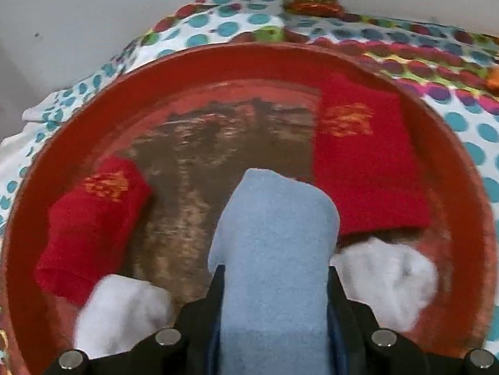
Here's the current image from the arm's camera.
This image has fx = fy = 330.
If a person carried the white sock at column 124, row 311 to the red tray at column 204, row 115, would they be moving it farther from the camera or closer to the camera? farther
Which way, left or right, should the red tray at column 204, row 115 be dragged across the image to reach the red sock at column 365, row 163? right
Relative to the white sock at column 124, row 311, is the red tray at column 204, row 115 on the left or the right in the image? right
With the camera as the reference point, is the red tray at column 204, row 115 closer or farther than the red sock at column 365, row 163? farther
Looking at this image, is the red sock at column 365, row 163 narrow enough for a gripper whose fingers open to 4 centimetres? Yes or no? no
